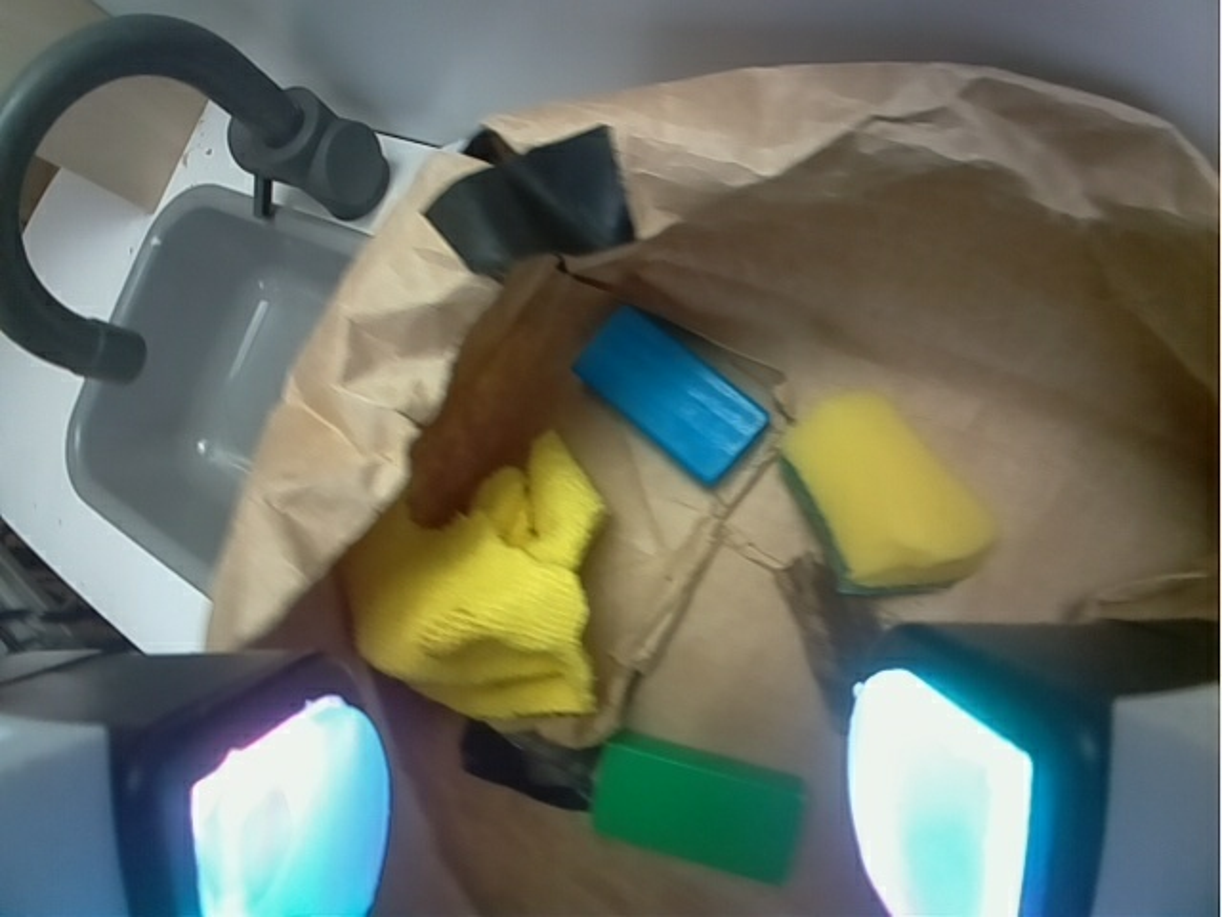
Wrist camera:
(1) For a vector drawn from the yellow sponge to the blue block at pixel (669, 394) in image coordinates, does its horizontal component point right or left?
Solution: left
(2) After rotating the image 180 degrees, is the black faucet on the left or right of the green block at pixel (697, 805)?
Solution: right
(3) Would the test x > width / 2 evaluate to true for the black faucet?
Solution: no
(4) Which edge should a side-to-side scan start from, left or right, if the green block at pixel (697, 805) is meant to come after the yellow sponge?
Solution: right
